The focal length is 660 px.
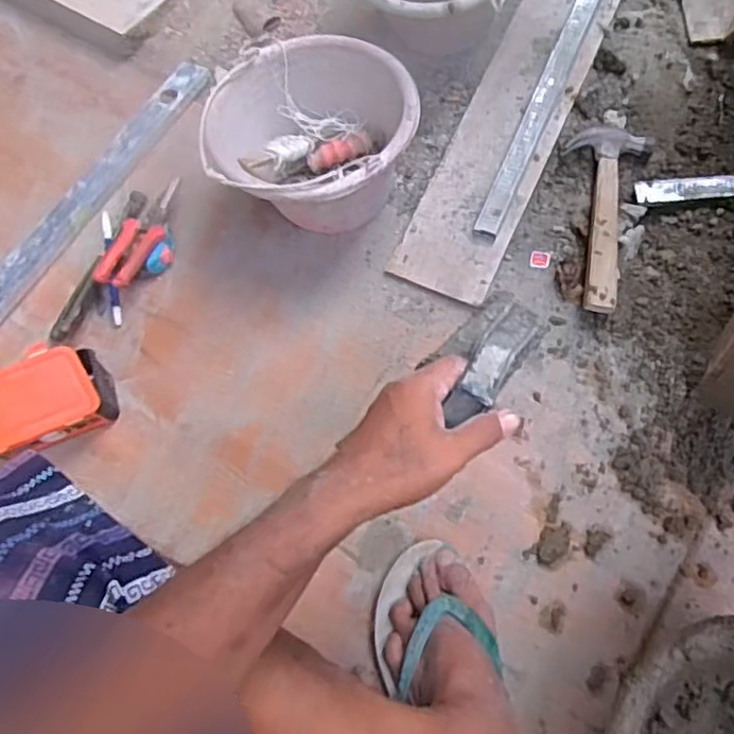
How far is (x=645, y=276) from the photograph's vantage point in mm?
780

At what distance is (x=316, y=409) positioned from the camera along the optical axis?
810 mm

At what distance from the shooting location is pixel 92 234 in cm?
93.2

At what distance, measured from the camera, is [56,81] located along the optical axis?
3.487 ft

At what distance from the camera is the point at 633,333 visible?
769 millimetres

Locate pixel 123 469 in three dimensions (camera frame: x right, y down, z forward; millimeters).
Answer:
(-269, 111, 829)

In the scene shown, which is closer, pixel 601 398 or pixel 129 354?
pixel 601 398

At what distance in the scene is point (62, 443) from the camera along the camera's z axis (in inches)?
32.80

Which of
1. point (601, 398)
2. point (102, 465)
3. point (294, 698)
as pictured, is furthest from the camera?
point (102, 465)

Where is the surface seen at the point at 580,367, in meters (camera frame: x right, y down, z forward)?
(0.264, -0.001, 0.772)

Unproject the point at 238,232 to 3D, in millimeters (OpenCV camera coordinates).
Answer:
(-163, -184, 907)

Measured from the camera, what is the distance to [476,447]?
0.46 meters

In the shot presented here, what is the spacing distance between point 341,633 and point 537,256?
0.49 meters

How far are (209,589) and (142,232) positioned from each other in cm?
60.7

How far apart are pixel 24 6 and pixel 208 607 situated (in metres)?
1.10

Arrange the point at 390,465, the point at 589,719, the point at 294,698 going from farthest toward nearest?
the point at 589,719
the point at 294,698
the point at 390,465

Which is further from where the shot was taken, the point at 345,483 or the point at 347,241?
the point at 347,241

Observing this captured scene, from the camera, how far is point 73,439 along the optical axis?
83.7 cm

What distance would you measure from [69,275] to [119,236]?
9.8cm

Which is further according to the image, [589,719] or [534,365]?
[534,365]

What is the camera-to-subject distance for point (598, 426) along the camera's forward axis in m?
0.74

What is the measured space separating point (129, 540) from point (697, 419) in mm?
583

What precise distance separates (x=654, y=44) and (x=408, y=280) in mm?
482
